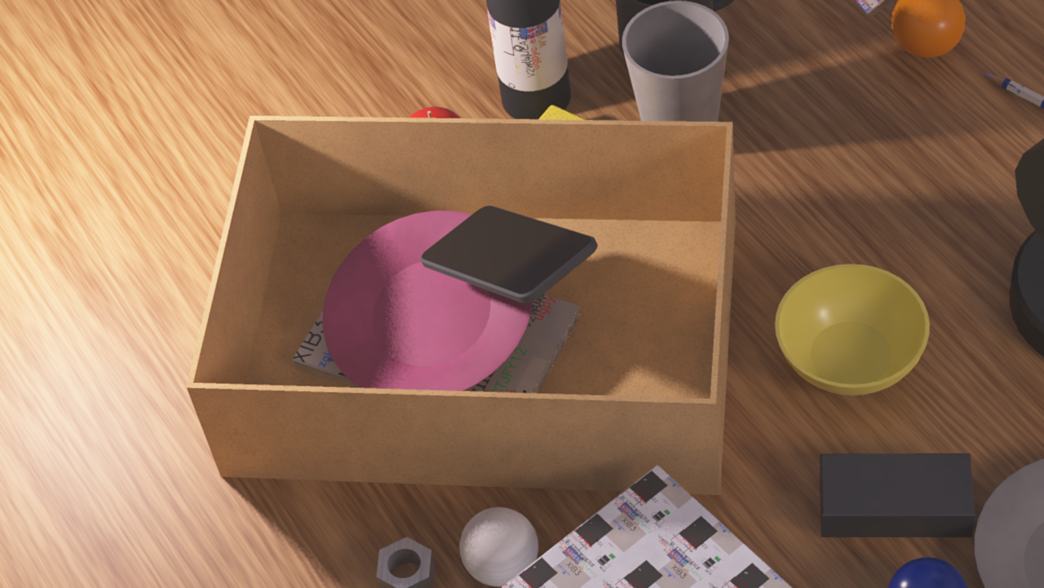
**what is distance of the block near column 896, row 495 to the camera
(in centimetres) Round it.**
155

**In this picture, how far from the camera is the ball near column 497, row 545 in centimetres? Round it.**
154

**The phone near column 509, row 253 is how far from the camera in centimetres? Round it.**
163

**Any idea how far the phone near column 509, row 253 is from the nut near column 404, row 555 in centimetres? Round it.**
24

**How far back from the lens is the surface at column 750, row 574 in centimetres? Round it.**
150

